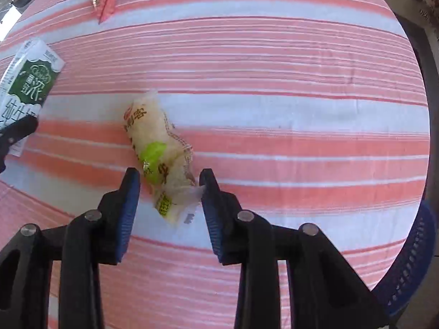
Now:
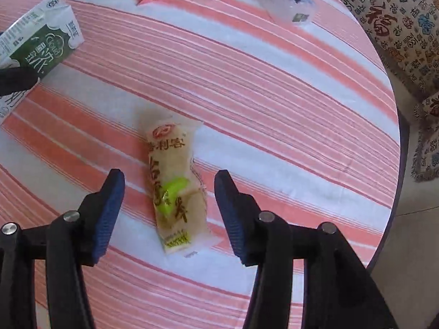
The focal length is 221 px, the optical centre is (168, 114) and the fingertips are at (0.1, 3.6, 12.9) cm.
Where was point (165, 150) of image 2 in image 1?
[133, 124]
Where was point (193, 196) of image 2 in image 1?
[177, 159]
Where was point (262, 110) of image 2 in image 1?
[234, 58]
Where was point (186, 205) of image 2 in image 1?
[170, 170]
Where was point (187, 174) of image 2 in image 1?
[162, 138]
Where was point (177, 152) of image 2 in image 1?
[143, 122]
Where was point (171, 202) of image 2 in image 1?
[153, 170]
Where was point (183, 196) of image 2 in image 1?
[167, 162]
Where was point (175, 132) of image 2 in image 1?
[135, 106]
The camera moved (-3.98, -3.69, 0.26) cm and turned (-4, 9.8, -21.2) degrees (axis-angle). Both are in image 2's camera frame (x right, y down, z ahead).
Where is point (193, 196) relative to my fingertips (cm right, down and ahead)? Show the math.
Match in image 1: (177, 159)
Lens distortion: small
Without the rotation = (177, 159) rotated by (4, -9.8, 21.2) degrees = (126, 137)
Disparity in x = 126 − 193 = -67 px
Pixels from centre = 126 − 168 = -42 px
Depth = (focal length × move right − pixels from centre × move ahead) ÷ disparity = (221 × (-3.98) − (-42) × 0.26) ÷ (-67) = (-879.58 − (-10.92)) ÷ (-67) = -868.66 ÷ (-67) = 13.0 cm
Right of the camera ≈ 1.6 cm
Down from the camera ≈ 5.1 cm
Offset = (right, down, depth) − fingertips = (1.6, 5.1, 13.0) − (0.1, 3.6, 12.9) = (1.5, 1.5, 0.1) cm
If I closed now, would that point be between the fingertips? maybe
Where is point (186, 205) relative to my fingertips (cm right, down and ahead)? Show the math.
Match in image 1: (170, 170)
Lens distortion: small
Without the rotation = (170, 170) rotated by (4, -9.8, 21.2) degrees = (115, 145)
Disparity in x = 115 − 186 = -71 px
Pixels from centre = 115 − 168 = -53 px
Depth = (focal length × move right − pixels from centre × move ahead) ÷ disparity = (221 × (-3.98) − (-53) × 0.26) ÷ (-71) = (-879.58 − (-13.78)) ÷ (-71) = -865.8 ÷ (-71) = 12.2 cm
Right of the camera ≈ 1.1 cm
Down from the camera ≈ 5.4 cm
Offset = (right, down, depth) − fingertips = (1.1, 5.4, 12.2) − (0.1, 3.6, 12.9) = (1.0, 1.8, -0.7) cm
If I closed now, would that point be between the fingertips? maybe
